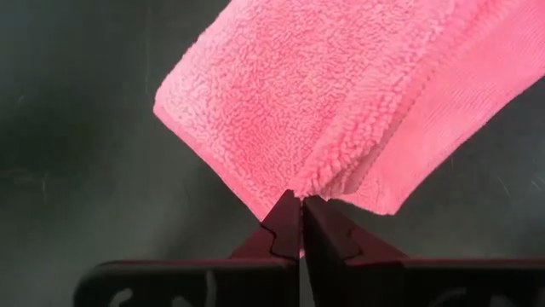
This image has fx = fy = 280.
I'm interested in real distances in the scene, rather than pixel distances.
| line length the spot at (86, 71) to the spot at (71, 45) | 1.6 centimetres |
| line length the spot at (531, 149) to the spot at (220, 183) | 18.9 centimetres |
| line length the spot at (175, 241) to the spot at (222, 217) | 3.4 centimetres |
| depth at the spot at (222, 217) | 17.0 centimetres |
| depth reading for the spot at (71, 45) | 15.3 centimetres |
